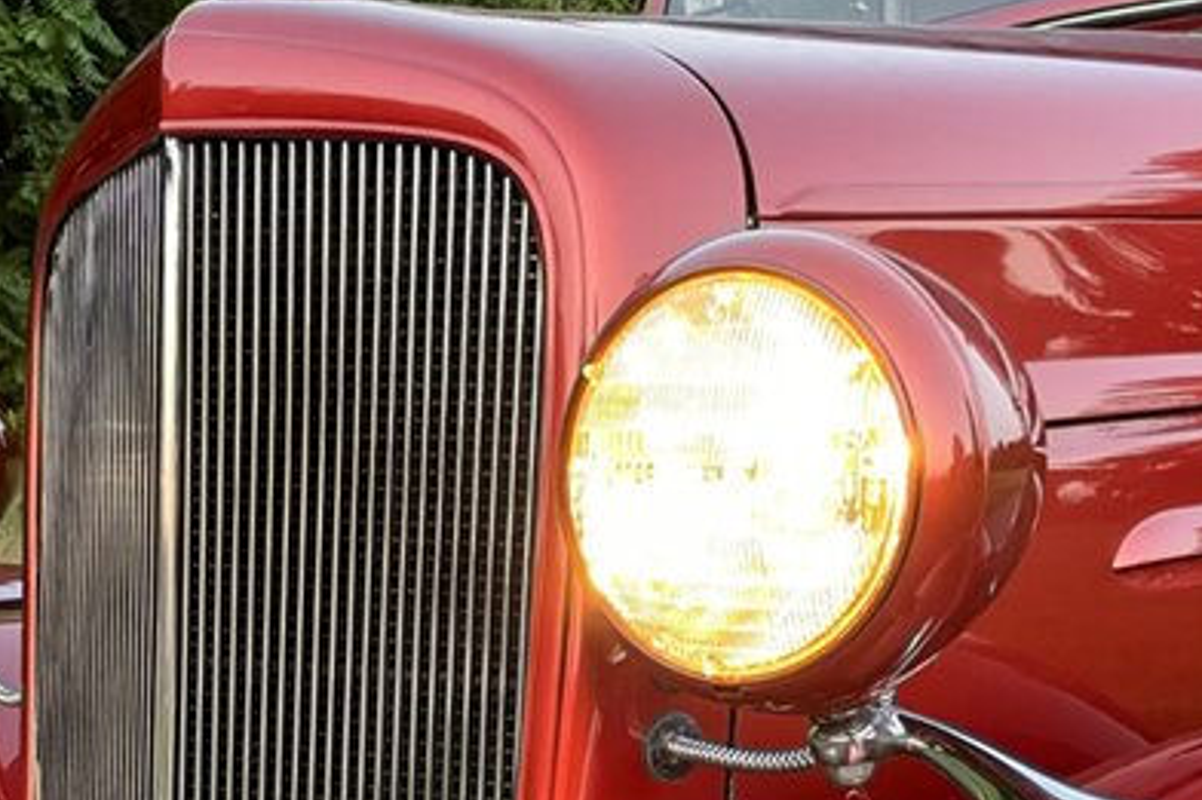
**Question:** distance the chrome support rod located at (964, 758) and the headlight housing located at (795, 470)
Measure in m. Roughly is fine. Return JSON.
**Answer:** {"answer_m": 0.2}

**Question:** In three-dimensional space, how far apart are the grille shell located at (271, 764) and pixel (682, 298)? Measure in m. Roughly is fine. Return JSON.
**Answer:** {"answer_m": 0.4}

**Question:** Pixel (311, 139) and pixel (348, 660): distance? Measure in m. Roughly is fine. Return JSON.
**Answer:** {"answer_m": 0.3}

